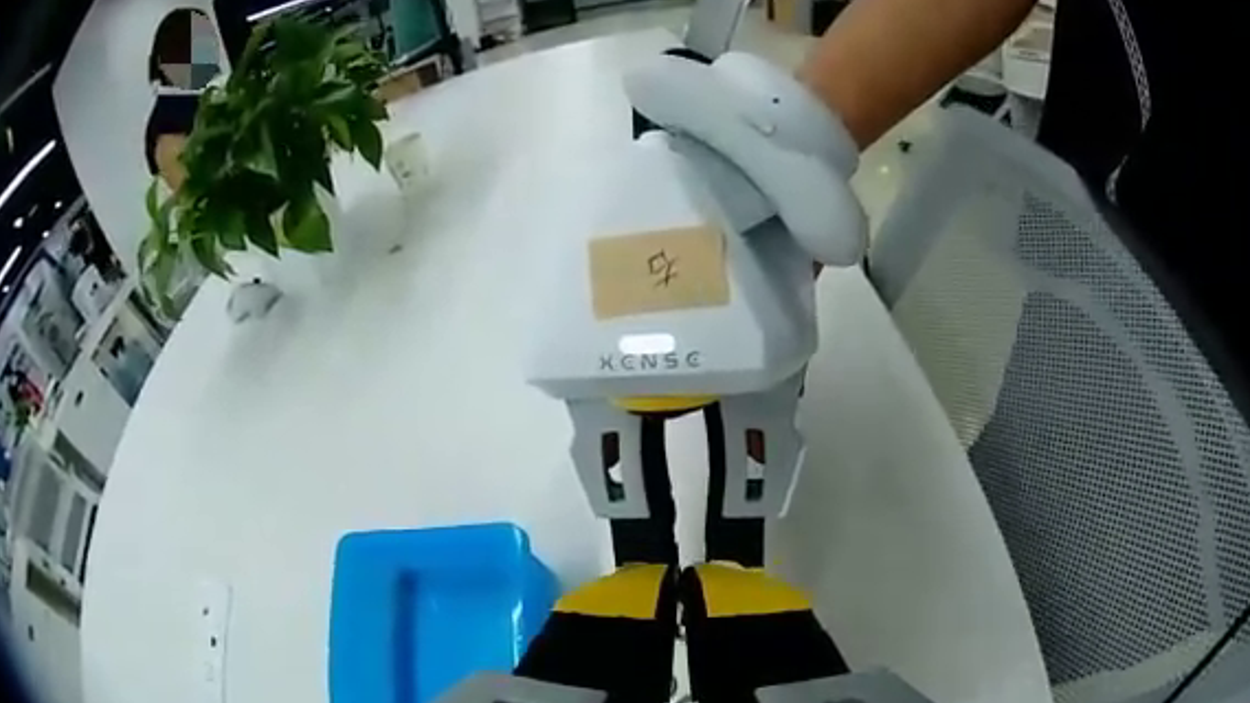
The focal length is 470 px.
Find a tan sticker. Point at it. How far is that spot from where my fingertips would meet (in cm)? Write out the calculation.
Where the fingertips would meet: pixel (691, 573), depth ≈ 11.6 cm
Tan sticker: pixel (657, 273), depth ≈ 8.5 cm
Ahead = object depth - fingertip depth = 8.5 - 11.6 = -3.1 cm
Right of the fingertips ≈ -0.7 cm
Down from the fingertips ≈ -7.4 cm
Straight-line distance = √(ahead² + right² + down²) = √((-3.1)² + (-0.7)² + (-7.4)²) = 8.1 cm
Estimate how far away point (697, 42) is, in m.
0.971
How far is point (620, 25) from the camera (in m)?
4.124
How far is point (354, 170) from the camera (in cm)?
77.1
